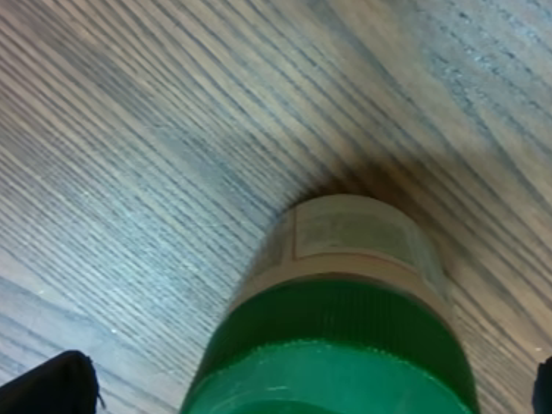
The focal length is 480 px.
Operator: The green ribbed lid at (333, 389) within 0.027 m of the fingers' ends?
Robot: yes
